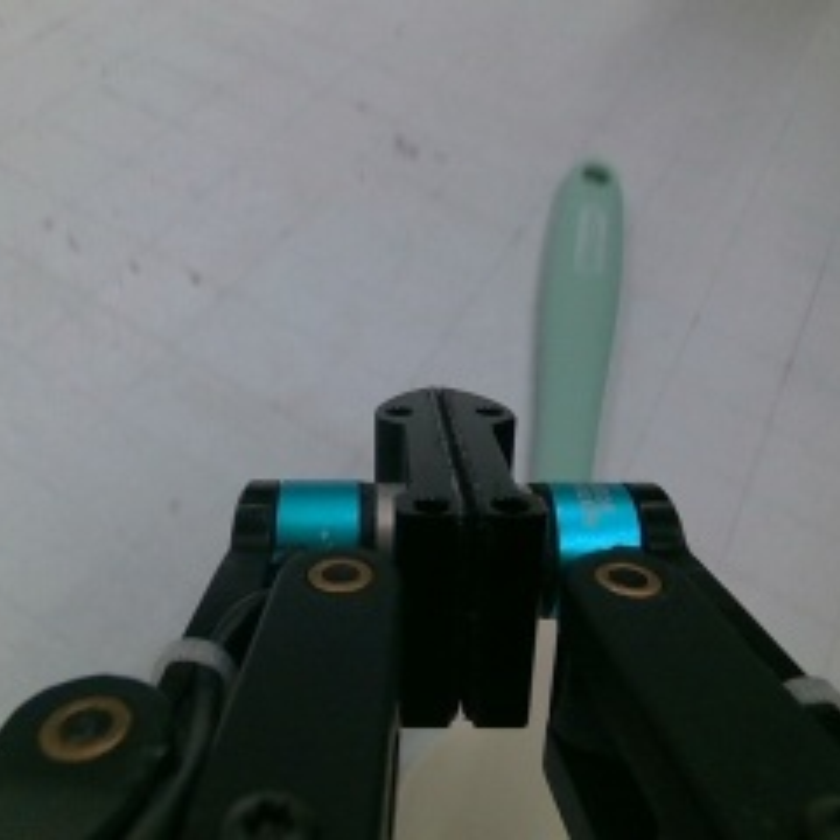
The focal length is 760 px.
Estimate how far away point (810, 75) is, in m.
0.25
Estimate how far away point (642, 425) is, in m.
0.17
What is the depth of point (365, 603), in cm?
6.3
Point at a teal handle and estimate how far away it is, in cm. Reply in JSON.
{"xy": [579, 267], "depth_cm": 18.7}
